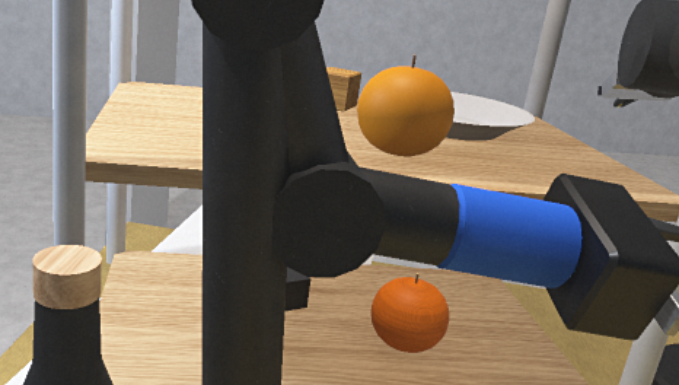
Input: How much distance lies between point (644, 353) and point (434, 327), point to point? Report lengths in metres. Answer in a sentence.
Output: The distance of point (644, 353) from point (434, 327) is about 0.168 m.
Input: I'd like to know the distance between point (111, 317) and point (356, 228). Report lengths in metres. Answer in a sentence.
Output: Taking depth into account, point (111, 317) and point (356, 228) are 0.396 m apart.
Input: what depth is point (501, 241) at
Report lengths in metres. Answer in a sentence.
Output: Looking through the camera, point (501, 241) is about 0.360 m away.
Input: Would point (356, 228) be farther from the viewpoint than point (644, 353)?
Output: no
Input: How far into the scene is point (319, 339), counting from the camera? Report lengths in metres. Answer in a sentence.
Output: The distance between the camera and point (319, 339) comes out to 0.665 m.
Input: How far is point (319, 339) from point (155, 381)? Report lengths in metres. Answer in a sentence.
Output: Going straight from point (319, 339) to point (155, 381) covers 0.173 m.
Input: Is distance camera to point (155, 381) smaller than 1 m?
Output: yes
